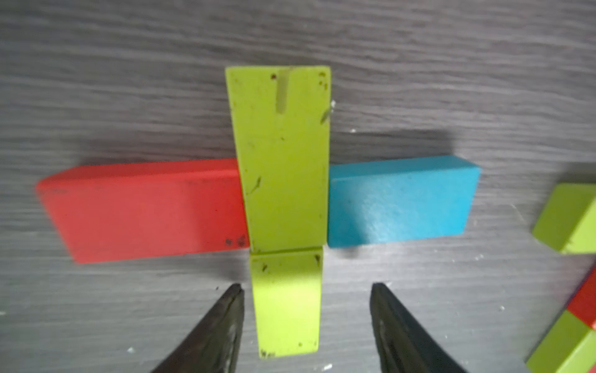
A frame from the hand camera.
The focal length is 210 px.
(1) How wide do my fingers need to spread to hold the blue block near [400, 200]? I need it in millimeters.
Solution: It measures about 32 millimeters.
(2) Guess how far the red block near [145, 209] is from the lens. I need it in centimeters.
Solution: About 7.0 centimeters.
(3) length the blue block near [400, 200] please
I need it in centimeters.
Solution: Maybe 5.8 centimeters.
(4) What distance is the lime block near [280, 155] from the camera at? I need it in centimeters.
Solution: The camera is 6.8 centimeters from the lime block near [280, 155].
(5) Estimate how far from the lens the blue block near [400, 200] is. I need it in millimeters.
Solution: I'd say 80 millimeters.
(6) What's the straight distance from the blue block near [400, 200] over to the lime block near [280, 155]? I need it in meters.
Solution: About 0.049 meters.
